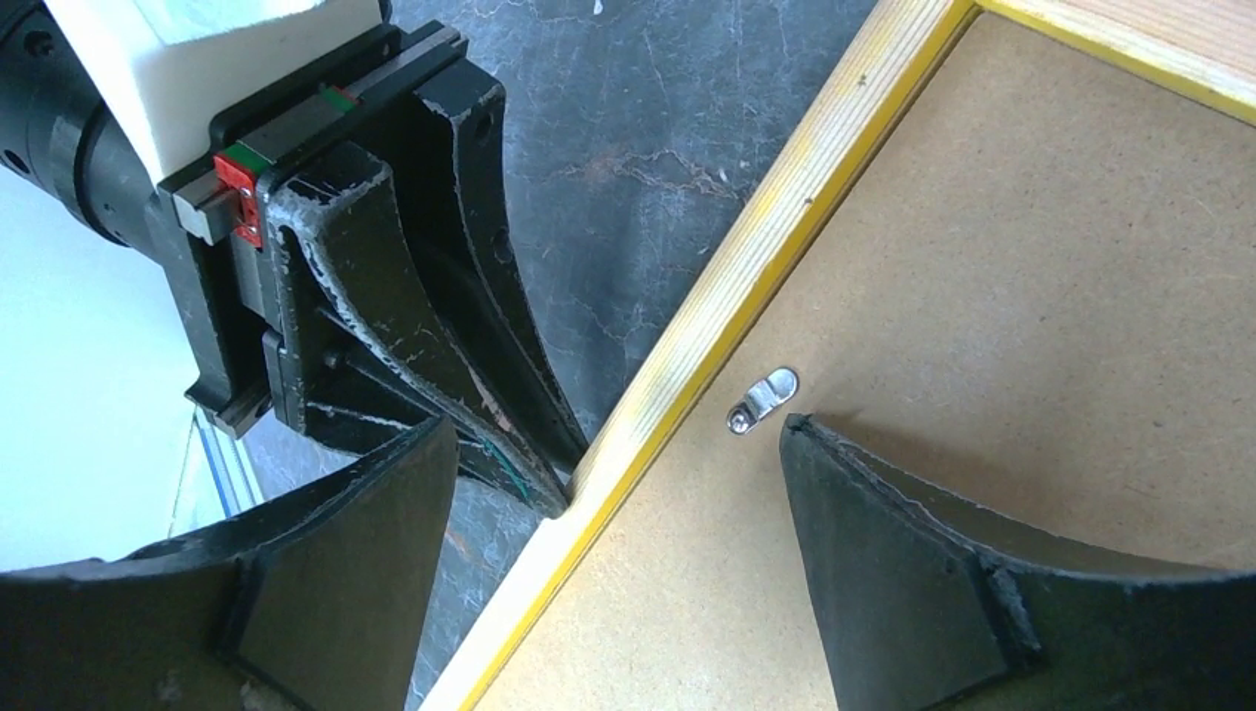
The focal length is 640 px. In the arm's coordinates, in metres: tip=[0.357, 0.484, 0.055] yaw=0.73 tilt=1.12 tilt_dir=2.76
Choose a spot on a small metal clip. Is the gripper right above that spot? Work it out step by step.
Small metal clip: pixel (759, 397)
Spot straight below the gripper: (699, 424)
Offset right in the image ~ 0.019 m
Offset up in the image ~ 0.007 m
Image right, in the arm's axes = (cos(yaw), sin(yaw)) = (cos(0.73), sin(0.73)) = (0.745, 0.667)
Image up, in the arm's axes = (-sin(yaw), cos(yaw)) = (-0.667, 0.745)
Move = offset right * image right + offset up * image up = 0.019 * (0.745, 0.667) + 0.007 * (-0.667, 0.745) = (0.009, 0.018) m
New position = tip + move = (0.357, 0.484) + (0.009, 0.018) = (0.366, 0.502) m
Distance to move = sqrt(0.009**2 + 0.018**2) = 0.02012 m
Lined up (within 0.02 m)? 0.02012 >= 0.02, so no
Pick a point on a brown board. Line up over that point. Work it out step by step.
Brown board: pixel (1037, 296)
Spot straight below the gripper: (699, 424)
Offset right in the image ~ 0.079 m
Offset up in the image ~ 0.027 m
Image right, in the arm's axes = (cos(yaw), sin(yaw)) = (cos(0.73), sin(0.73)) = (0.745, 0.667)
Image up, in the arm's axes = (-sin(yaw), cos(yaw)) = (-0.667, 0.745)
Move = offset right * image right + offset up * image up = 0.079 * (0.745, 0.667) + 0.027 * (-0.667, 0.745) = (0.041, 0.073) m
New position = tip + move = (0.357, 0.484) + (0.041, 0.073) = (0.398, 0.557) m
Distance to move = sqrt(0.041**2 + 0.073**2) = 0.084 m
Lined up already (within 0.02 m)? 0.084 >= 0.02, so no
